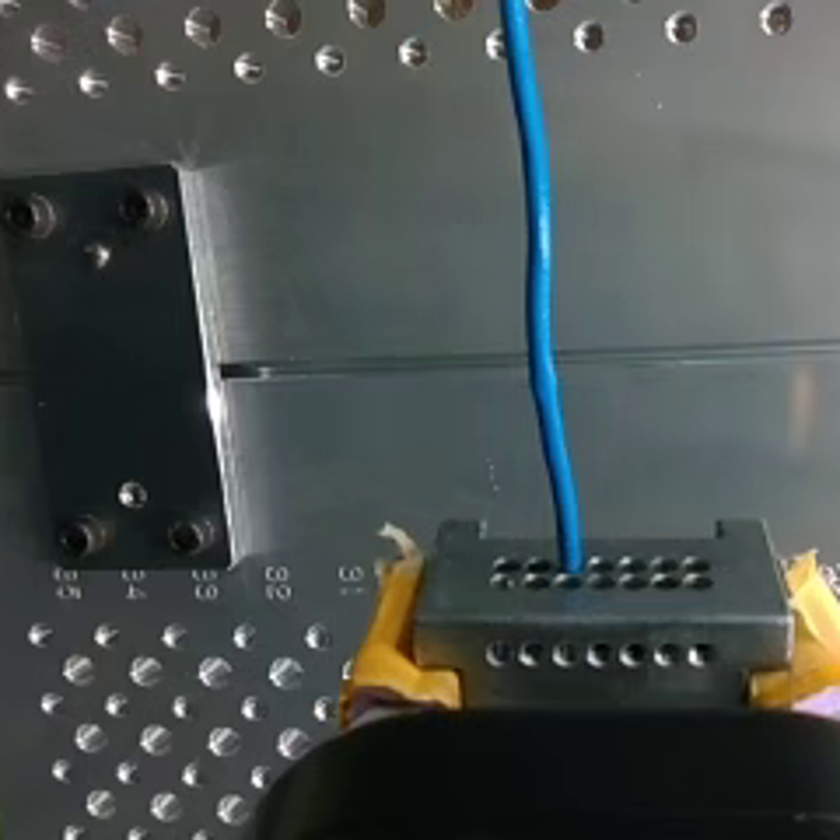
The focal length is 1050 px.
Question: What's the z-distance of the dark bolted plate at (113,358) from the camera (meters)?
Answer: Close to 0.262 m.

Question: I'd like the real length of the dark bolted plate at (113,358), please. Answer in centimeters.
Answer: That's around 9.9 cm.

